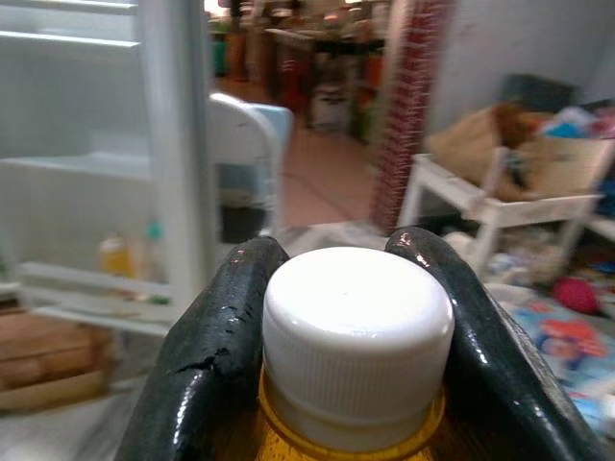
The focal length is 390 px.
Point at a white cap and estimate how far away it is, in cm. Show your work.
Location: (357, 321)
Endpoints: (264, 349), (448, 349)
Apparent span = 448 - 264 = 184 px
Actual span ≈ 2.7 cm
Distance = focal length · actual span / apparent span = 390 · 2.7 / 184 = 5.7 cm
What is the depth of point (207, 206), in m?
0.718
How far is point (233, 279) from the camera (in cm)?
7.0
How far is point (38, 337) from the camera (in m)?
0.929
